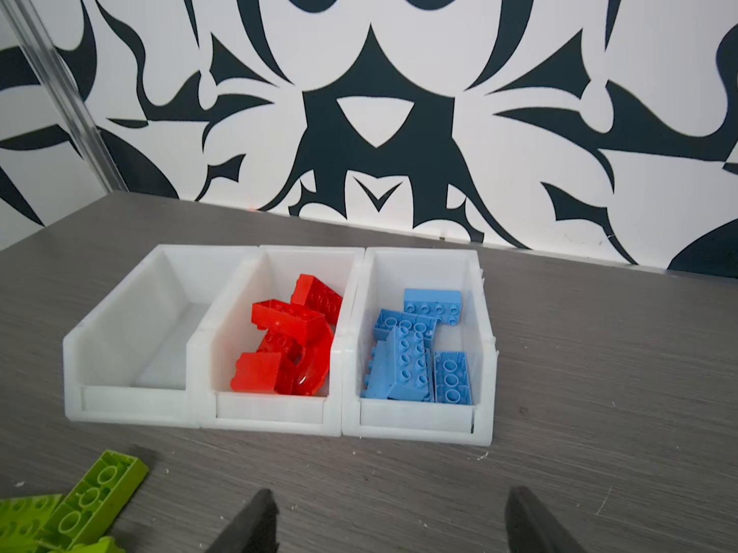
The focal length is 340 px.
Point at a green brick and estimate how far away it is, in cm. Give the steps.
Position in the image: (2, 523)
Opposite edges: (1, 499), (5, 548)
Span in pixels = √((5 - 1)² + (548 - 499)²) = 49 px
True span ≈ 3.7 cm
Depth = focal length · true span / span in pixels = 340 · 3.7 / 49 = 25.7 cm
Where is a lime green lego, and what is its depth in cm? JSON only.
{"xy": [91, 506], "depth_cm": 25.3}
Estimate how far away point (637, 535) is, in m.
0.250
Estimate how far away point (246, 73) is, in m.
0.529
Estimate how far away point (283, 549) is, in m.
0.077
